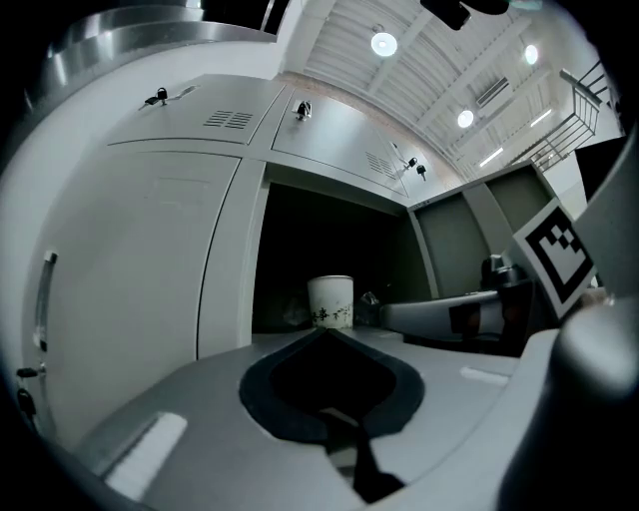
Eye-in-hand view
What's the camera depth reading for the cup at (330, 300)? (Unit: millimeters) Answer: 195mm.
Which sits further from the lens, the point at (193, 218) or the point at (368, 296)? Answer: The point at (368, 296).
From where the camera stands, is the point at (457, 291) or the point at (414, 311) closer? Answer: The point at (414, 311).
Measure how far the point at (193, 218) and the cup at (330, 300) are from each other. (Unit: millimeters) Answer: 181mm.
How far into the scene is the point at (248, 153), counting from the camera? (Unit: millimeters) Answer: 158mm.
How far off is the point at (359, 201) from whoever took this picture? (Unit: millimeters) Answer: 232mm.
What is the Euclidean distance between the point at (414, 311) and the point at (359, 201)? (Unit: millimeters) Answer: 187mm.
